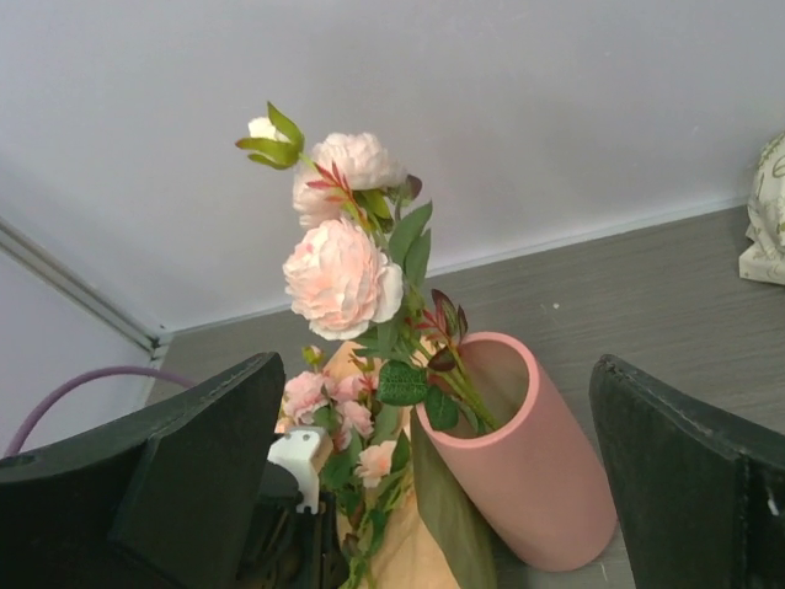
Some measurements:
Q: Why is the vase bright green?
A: It isn't green; it's pink.
Q: Should the TCP slide left or right to align with the vase at (544, 481)? Answer in JSON.
A: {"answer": "right"}
Q: How far in the gripper's pointing direction does the vase at (544, 481) lie beyond the fingertips (meters)? Answer in JSON.
A: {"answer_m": 0.061}
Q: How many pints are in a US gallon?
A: Eight pints
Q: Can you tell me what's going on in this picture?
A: Two dark gripper fingers frame a view of pale pink flowers in a cylindrical container, with more flowers lying beside it on a grey wood-grain surface against a plain light wall.
